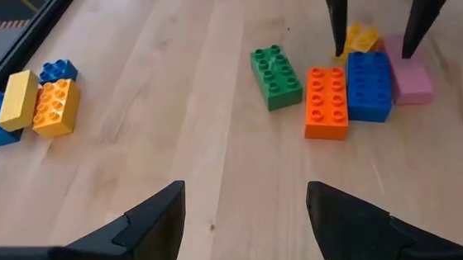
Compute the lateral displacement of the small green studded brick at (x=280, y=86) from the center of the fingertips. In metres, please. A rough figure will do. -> right: 0.04 metres
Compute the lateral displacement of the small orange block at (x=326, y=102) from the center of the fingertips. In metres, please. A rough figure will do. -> right: 0.08 metres
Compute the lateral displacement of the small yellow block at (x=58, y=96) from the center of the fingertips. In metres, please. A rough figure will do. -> left: 0.19 metres
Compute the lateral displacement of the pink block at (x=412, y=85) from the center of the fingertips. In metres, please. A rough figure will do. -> right: 0.15 metres
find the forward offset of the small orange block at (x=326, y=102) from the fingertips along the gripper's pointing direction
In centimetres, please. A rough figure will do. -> ~12 centimetres
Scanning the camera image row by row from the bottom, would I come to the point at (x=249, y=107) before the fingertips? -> no
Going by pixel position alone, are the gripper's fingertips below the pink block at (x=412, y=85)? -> yes
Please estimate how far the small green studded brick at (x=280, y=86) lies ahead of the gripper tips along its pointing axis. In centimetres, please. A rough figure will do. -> ~15 centimetres
